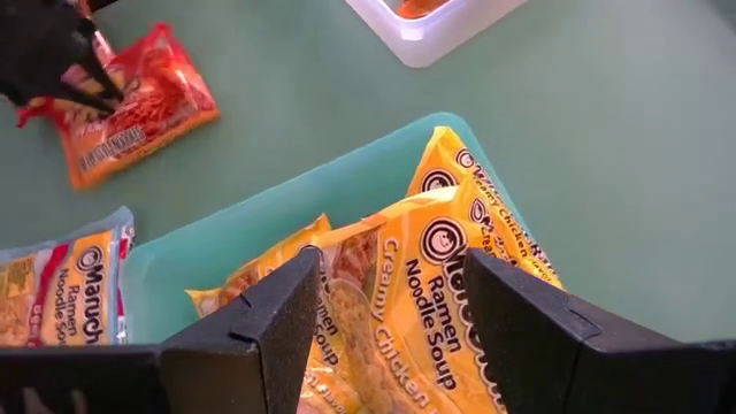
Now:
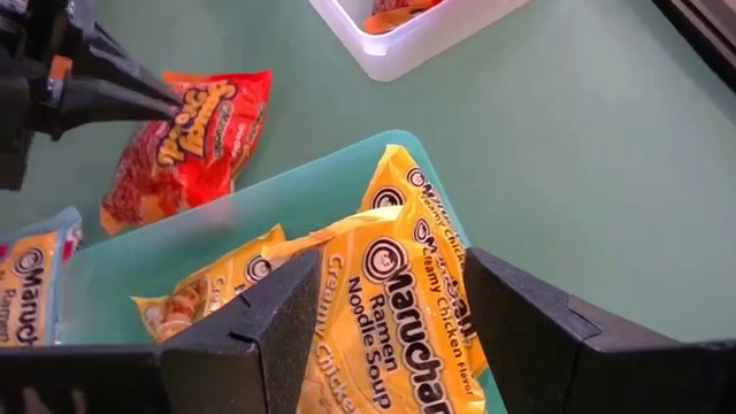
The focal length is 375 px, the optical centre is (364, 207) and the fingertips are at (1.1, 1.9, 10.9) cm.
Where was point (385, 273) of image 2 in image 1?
[444, 253]
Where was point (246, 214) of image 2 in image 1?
[293, 204]
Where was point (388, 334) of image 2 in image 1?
[449, 315]
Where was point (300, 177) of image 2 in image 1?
[346, 165]
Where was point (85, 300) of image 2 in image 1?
[144, 294]
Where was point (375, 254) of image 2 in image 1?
[433, 235]
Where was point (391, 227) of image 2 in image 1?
[448, 207]
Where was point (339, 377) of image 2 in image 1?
[401, 360]
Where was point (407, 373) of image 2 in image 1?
[472, 353]
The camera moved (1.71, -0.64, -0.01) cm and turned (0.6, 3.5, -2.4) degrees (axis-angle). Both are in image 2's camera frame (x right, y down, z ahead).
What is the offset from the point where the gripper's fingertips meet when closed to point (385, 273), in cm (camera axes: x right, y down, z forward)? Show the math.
Match in image 1: (444, 253)
Lens distortion: small
Corrected for the turn = (444, 253) rotated by (-0.6, -3.5, 2.4) degrees = (418, 259)
Disparity in x = 418 - 385 = 33 px
Pixels from centre = 418 - 364 = 54 px
Depth = (focal length * move right - pixels from centre * move ahead) / disparity = (375 * 1.71 - 54 * (-0.01)) / 33 = (641.25 - (-0.54)) / 33 = 641.79 / 33 = 19.4 cm
Right of the camera = (x - centre x) * depth / focal length = (385 - 364) * 19.4 / 375 = 1.1 cm
Down from the camera = (y - centre y) * depth / focal length = (273 - 207) * 19.4 / 375 = 3.4 cm
From the fingertips = (right, down, depth) - fingertips = (1.1, 3.4, 19.4) - (1.1, 1.9, 10.9) = (0.0, 1.5, 8.5) cm
Would the fingertips close on that exact spot? no
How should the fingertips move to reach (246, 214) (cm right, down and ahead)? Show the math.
Match in image 1: (293, 204)
Lens distortion: small
Corrected for the turn = (293, 204) rotated by (-0.6, -3.5, 2.4) degrees = (269, 204)
Disparity in x = 269 - 246 = 23 px
Pixels from centre = 269 - 364 = -95 px
Depth = (focal length * move right - pixels from centre * move ahead) / disparity = (375 * 1.71 - (-95) * (-0.01)) / 23 = (641.25 - 0.95) / 23 = 640.3 / 23 = 27.8 cm
Right of the camera = (x - centre x) * depth / focal length = (246 - 364) * 27.8 / 375 = -8.7 cm
Down from the camera = (y - centre y) * depth / focal length = (214 - 207) * 27.8 / 375 = 0.5 cm
From the fingertips = (right, down, depth) - fingertips = (-8.7, 0.5, 27.8) - (1.1, 1.9, 10.9) = (-9.8, -1.4, 16.9) cm
Would the fingertips close on that exact spot? no
